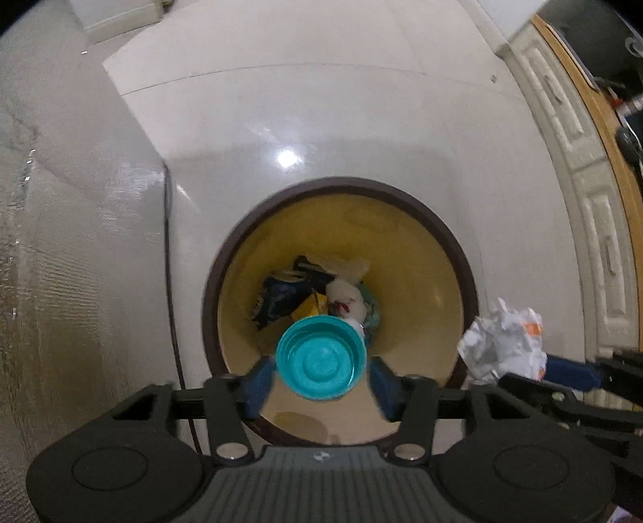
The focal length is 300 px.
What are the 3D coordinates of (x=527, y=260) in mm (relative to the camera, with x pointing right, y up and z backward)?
(483, 78, -580)

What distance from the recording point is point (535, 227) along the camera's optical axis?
59.1cm

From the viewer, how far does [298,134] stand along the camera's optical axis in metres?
0.507

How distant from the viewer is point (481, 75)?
0.606 metres

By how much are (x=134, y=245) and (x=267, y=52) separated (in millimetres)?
535

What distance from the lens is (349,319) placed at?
391 millimetres

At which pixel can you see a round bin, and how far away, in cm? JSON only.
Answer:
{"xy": [341, 183], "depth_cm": 24.6}

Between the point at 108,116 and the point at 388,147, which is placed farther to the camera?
the point at 388,147

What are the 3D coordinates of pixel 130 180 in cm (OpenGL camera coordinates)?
(-23.0, 13.7, -29.1)

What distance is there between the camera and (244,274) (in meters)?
0.298

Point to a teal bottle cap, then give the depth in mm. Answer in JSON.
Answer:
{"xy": [321, 357], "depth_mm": 159}

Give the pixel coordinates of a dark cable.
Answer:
(168, 283)

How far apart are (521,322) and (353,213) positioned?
0.193 meters

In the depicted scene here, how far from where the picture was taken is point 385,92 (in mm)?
545

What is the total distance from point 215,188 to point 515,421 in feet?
1.720

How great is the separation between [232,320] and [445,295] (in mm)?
215

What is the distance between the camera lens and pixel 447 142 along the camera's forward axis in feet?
1.839

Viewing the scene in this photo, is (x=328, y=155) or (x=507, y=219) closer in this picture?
(x=328, y=155)

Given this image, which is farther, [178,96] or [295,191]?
[178,96]

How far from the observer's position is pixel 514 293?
56.8 cm
